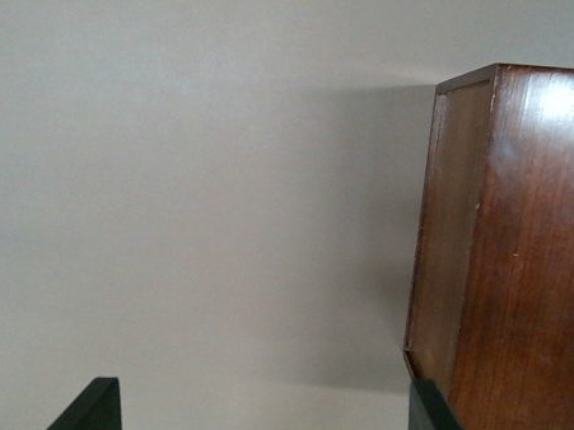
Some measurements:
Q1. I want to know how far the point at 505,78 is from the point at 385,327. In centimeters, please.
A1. 36.7 centimeters or so.

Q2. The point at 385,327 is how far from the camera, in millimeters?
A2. Roughly 642 millimeters.

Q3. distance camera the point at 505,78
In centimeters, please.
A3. The camera is 38.1 centimeters from the point at 505,78.

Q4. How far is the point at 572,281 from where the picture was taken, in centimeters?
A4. Its depth is about 40.3 centimeters.

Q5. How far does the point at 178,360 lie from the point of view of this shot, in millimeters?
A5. Depth: 671 millimeters.

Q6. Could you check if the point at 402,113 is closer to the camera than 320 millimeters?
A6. no

